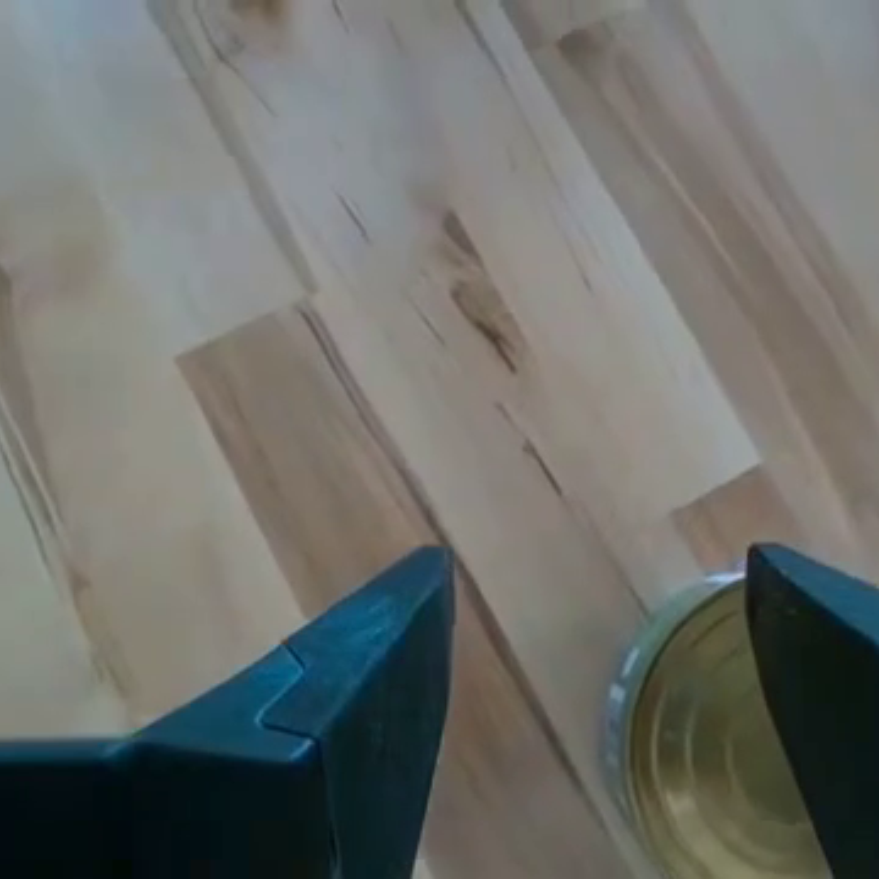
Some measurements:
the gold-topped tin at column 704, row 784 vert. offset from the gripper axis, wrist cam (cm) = down: 7.9
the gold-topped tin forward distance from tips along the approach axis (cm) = 4.4
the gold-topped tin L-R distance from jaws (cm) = right: 2.7
